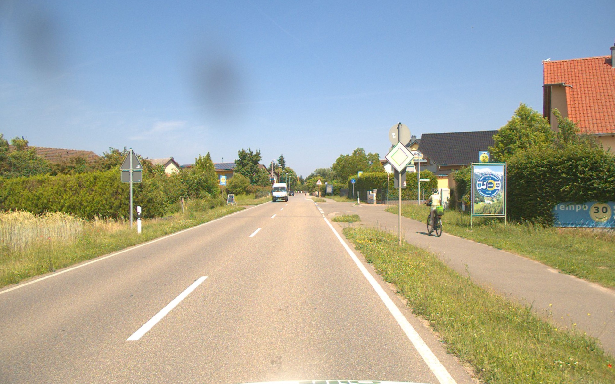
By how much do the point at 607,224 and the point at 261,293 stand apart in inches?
701

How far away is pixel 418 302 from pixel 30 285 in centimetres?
661

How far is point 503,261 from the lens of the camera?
13640 millimetres

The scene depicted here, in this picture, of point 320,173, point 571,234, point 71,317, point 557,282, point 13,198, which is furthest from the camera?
point 320,173

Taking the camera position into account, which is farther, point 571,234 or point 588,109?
point 588,109

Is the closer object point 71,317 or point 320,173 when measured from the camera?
point 71,317

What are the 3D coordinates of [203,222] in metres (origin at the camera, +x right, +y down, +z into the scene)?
(-5.47, 1.61, 25.97)

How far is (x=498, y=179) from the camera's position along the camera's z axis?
2207cm

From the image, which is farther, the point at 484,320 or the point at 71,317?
the point at 71,317

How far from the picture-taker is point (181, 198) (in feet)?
115

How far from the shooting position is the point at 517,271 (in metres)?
12.1

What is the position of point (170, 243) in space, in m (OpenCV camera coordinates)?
(-4.42, 1.61, 16.08)

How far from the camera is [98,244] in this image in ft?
46.4

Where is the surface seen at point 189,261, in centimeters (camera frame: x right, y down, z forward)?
(-274, 154, 1146)

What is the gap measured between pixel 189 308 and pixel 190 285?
5.39ft

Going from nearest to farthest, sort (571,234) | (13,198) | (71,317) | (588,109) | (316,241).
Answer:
1. (71,317)
2. (316,241)
3. (571,234)
4. (588,109)
5. (13,198)

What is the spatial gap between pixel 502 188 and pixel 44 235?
57.8 ft

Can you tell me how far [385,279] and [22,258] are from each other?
8471mm

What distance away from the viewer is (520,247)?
52.7 feet

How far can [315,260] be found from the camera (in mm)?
11423

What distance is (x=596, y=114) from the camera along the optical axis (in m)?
29.7

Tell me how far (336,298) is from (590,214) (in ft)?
56.3

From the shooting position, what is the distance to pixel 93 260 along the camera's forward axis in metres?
12.1
